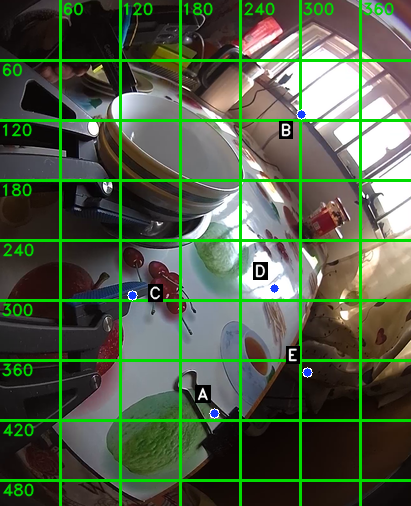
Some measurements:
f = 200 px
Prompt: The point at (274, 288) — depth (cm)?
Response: 26.2

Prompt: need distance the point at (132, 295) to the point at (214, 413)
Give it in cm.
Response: 13.0

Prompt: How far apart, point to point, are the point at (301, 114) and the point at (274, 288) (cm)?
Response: 71.2

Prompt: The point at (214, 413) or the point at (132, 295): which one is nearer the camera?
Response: point at (132, 295)

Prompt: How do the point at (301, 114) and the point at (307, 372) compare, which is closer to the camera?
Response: point at (307, 372)

